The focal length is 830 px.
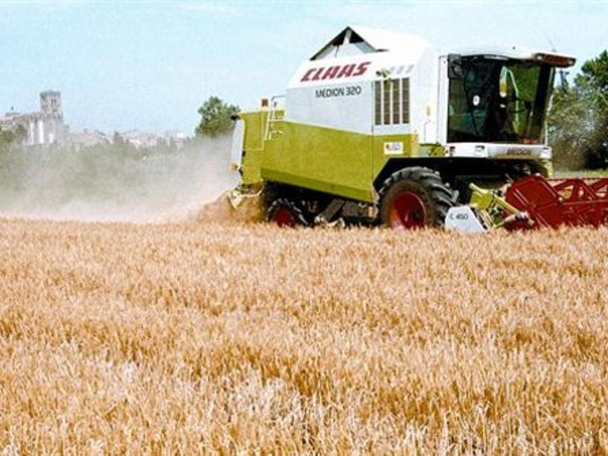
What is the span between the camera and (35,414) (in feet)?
8.96

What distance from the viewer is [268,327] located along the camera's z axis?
12.9ft

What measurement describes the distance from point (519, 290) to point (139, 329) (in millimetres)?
2397

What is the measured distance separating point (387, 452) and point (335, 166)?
28.4ft

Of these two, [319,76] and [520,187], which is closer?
[520,187]

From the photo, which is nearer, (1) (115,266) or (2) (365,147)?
(1) (115,266)

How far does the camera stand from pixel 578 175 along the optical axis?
32.3 m

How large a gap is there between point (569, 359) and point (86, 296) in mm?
3104

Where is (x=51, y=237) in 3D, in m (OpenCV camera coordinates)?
(-2.99, 0.11, 9.88)

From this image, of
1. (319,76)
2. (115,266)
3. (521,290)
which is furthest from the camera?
(319,76)

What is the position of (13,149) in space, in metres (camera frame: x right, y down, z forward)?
(-10.36, -2.79, 29.83)

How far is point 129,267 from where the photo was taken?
6.50m

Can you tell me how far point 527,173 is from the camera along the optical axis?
10887 mm

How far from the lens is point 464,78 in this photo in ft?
32.1

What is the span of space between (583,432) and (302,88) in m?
9.15

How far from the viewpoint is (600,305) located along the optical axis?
14.6 ft

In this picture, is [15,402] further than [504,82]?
No

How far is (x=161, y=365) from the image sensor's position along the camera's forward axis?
3.36 m

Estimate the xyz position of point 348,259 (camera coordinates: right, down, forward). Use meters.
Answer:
(0.37, 0.26, 6.87)

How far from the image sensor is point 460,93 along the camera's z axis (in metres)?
9.81

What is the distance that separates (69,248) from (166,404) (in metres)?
5.83

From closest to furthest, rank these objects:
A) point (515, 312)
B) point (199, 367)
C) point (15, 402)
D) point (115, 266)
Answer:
point (15, 402)
point (199, 367)
point (515, 312)
point (115, 266)

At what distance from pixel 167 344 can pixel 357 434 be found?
1.51m
